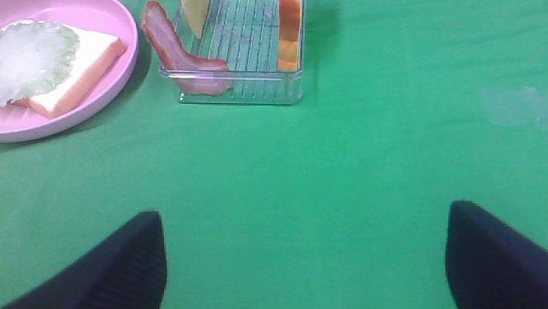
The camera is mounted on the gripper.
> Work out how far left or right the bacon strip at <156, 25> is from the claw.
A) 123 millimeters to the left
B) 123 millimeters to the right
A
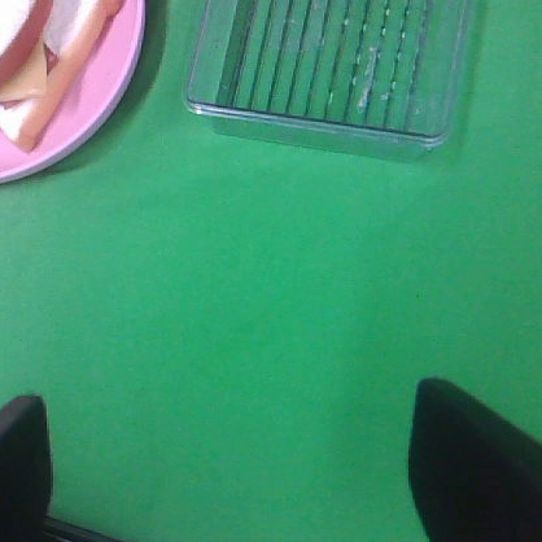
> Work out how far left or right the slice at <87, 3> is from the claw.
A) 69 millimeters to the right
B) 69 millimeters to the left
B
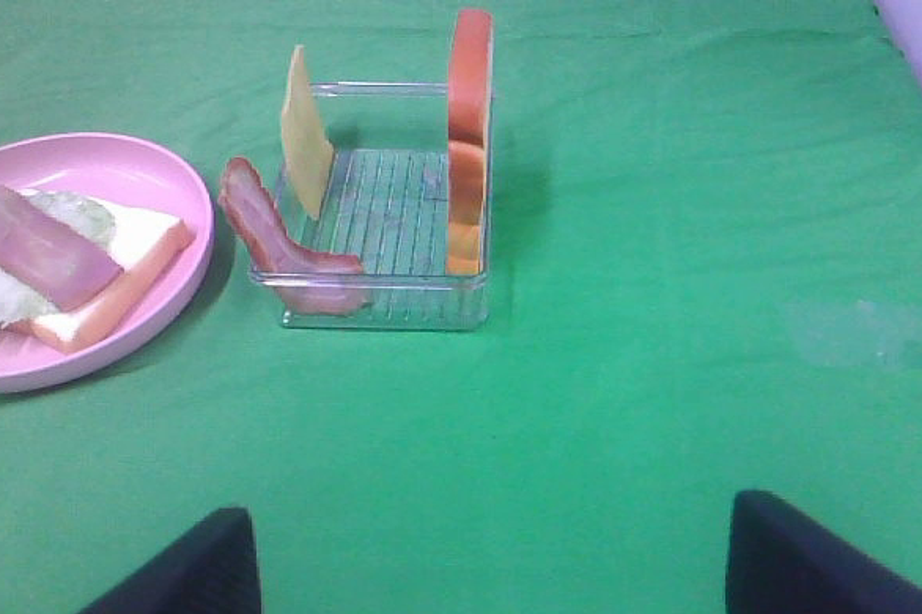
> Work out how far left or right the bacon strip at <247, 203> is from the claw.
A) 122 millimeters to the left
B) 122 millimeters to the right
A
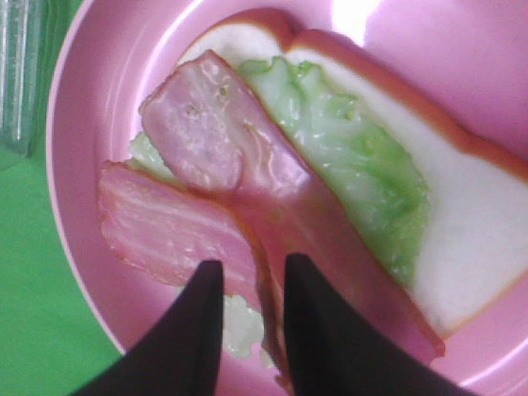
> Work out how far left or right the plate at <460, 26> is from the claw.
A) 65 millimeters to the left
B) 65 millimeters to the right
B
